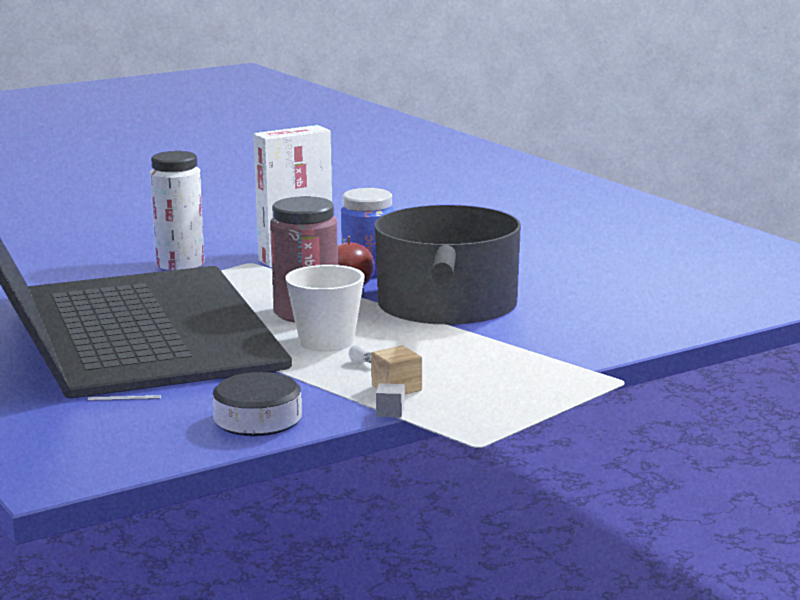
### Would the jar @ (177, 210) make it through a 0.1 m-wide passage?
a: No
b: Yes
b

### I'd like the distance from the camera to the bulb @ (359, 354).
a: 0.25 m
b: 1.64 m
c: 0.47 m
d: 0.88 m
b

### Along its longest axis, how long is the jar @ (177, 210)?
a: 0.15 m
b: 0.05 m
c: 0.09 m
a

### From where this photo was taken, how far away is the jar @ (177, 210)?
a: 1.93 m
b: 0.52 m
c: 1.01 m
a

